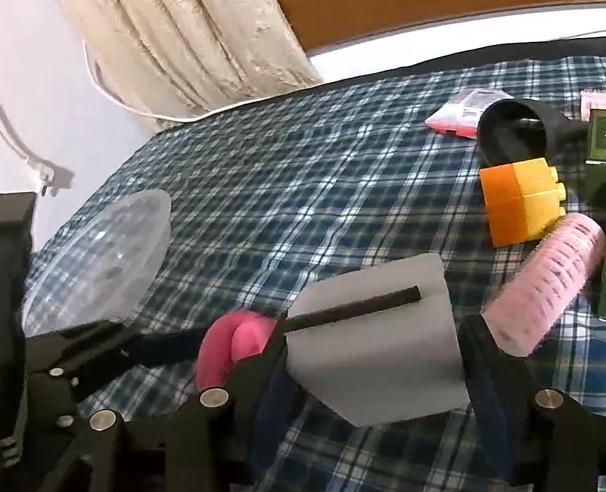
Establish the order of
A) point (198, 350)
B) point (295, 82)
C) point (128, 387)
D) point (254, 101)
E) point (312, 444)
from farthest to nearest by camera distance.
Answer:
point (254, 101) → point (295, 82) → point (128, 387) → point (198, 350) → point (312, 444)

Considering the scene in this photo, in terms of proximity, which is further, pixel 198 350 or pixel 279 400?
pixel 198 350

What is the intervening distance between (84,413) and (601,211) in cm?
36.8

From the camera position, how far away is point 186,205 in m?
0.42

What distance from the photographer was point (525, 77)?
31.6 centimetres

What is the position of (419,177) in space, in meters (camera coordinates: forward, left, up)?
(0.268, -0.082, 0.049)

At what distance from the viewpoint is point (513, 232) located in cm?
17.9

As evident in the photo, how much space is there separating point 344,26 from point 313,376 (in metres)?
0.49

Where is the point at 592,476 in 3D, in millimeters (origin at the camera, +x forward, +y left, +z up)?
(44, -46, -41)

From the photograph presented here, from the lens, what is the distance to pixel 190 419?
0.246 feet

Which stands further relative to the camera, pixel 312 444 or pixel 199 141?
pixel 199 141

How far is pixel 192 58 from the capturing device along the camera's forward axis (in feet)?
1.89

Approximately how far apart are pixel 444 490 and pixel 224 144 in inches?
19.33

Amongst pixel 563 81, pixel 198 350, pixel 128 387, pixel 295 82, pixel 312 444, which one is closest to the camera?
pixel 312 444

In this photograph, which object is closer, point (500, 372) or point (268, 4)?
point (500, 372)

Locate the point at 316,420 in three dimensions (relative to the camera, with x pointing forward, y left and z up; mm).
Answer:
(167, -3, -80)

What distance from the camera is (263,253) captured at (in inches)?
11.12

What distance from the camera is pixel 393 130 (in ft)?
1.09

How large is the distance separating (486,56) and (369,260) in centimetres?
31.9

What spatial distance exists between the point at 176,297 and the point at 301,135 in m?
0.22

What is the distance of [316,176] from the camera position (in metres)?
0.33

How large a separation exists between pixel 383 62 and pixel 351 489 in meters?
0.50

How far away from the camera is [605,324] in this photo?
12.7 cm
